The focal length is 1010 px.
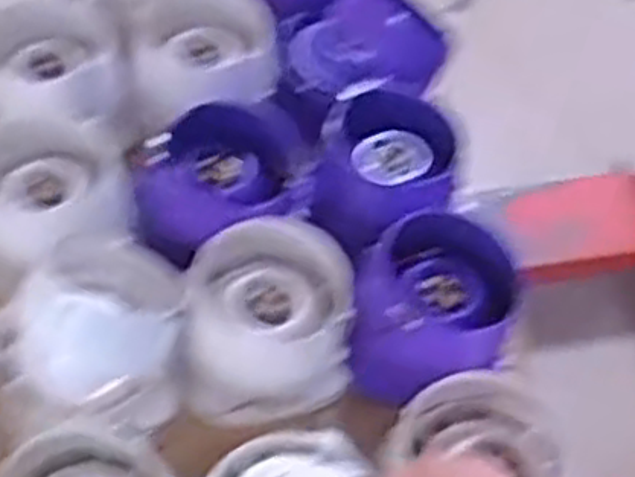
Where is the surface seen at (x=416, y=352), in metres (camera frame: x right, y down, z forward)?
(0.075, 0.088, 0.777)

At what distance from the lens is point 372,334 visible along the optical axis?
775 millimetres

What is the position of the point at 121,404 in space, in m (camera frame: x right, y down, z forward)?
(-0.147, 0.124, 0.739)

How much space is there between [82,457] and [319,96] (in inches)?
16.48

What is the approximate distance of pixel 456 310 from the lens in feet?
2.603

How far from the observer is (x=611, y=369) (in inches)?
61.86

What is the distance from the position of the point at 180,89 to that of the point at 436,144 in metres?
0.232

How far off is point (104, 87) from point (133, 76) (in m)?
0.027

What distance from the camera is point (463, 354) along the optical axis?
0.770 meters

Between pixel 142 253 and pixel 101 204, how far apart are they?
8.0 centimetres

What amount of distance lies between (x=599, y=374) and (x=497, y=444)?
2.895 feet

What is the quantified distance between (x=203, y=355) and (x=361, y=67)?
33.4 centimetres

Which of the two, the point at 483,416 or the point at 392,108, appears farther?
the point at 392,108

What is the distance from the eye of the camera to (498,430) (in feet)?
2.467

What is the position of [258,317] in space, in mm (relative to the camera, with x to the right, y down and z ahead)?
(-46, 61, 764)

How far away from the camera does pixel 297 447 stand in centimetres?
73.1

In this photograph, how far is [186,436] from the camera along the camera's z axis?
2.534 feet

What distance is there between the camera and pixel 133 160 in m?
0.841

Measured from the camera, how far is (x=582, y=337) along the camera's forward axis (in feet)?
5.118
